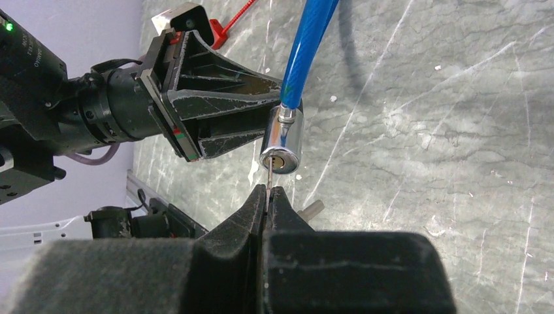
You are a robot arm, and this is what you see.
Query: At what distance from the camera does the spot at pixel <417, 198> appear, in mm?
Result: The camera is 228 mm from the spot at pixel <417, 198>.
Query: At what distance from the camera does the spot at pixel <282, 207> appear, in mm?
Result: The camera is 109 mm from the spot at pixel <282, 207>.
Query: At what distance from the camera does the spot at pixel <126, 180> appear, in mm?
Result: The camera is 778 mm from the spot at pixel <126, 180>.
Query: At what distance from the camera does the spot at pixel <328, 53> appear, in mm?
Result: The camera is 291 mm from the spot at pixel <328, 53>.
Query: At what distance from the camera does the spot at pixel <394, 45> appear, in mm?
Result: The camera is 242 mm from the spot at pixel <394, 45>.
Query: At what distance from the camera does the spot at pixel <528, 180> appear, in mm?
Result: The camera is 180 mm from the spot at pixel <528, 180>.
